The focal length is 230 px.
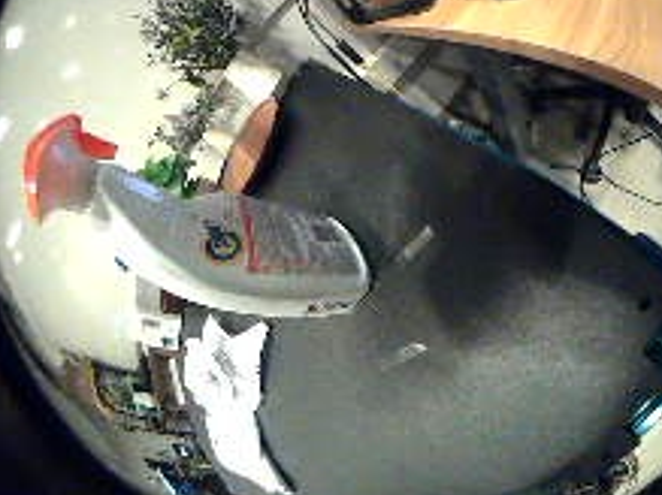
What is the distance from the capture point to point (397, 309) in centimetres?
19.6

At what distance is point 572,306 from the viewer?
98mm

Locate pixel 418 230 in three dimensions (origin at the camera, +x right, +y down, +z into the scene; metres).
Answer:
(0.075, -0.012, 0.189)

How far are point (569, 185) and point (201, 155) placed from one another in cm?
129.5

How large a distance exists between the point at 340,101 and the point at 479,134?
33.33 inches

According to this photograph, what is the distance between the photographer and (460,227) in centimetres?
16.1

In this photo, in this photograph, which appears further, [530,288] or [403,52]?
[403,52]

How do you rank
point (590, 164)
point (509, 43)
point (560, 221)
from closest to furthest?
point (560, 221) < point (509, 43) < point (590, 164)

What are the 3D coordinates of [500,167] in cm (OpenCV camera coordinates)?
(13.2, -5.5, 13.7)

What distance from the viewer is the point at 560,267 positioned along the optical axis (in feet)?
0.35

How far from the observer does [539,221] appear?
116mm

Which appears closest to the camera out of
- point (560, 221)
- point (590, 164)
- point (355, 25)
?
point (560, 221)

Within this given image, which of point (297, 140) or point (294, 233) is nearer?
point (294, 233)

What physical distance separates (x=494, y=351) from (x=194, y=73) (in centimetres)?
69.5

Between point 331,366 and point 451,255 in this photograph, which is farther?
point 331,366

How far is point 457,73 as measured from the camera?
27.14 inches

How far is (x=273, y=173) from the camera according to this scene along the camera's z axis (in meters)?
0.42

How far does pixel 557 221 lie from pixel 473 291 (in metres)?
0.08

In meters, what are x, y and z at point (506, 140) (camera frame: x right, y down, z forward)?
(0.545, -0.300, 0.509)

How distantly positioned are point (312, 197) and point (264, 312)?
18.9cm

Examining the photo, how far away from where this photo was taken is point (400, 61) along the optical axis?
58.1cm

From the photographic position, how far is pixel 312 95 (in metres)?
0.39

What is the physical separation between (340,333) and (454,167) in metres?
0.20
